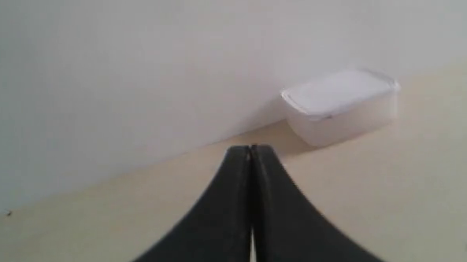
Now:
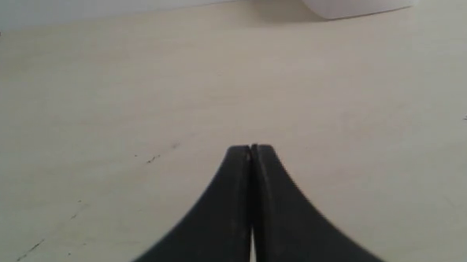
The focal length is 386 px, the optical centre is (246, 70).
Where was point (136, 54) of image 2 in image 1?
[142, 216]
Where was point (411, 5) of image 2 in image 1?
[392, 120]
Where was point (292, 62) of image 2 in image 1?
hidden
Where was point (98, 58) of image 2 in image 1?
[105, 227]
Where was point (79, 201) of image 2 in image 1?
out of view
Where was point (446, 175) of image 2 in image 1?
out of view
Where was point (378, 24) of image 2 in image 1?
[366, 145]
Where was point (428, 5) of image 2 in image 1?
[408, 116]
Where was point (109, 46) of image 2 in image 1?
[115, 211]
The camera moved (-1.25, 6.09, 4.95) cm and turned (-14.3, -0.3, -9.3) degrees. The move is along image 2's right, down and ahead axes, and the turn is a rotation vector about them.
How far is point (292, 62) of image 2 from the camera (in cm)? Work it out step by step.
In image 1: hidden, so can't triangulate
Depth by eye ≈ 50.9 cm
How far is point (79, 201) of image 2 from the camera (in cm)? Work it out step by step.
In image 1: out of view, so can't triangulate
Depth by eye ≈ 33.7 cm
